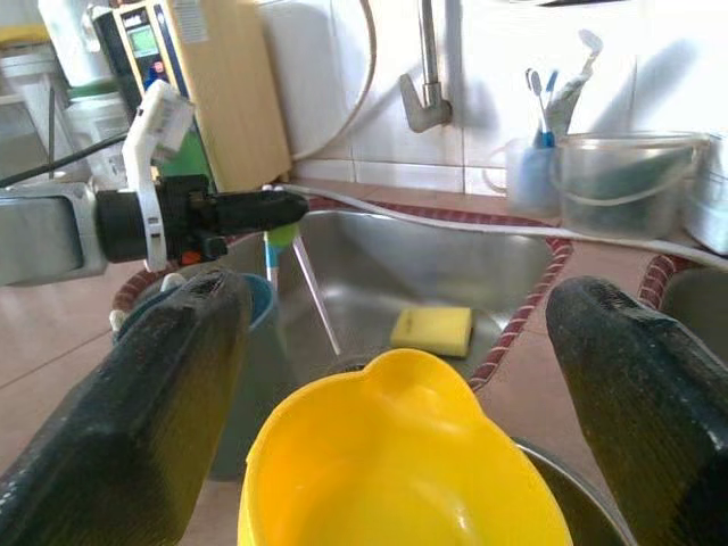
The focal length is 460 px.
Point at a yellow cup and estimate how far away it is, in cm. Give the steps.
Pixel: (398, 466)
Endpoints: (251, 447), (518, 447)
Size in pixels = 518 - 251 = 267 px
Real size ≈ 10.1 cm
Distance = focal length × real size / size in pixels = 460 × 10.1 / 267 = 17.4 cm
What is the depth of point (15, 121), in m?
0.818
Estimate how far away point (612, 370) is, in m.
0.074
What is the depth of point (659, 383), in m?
0.064
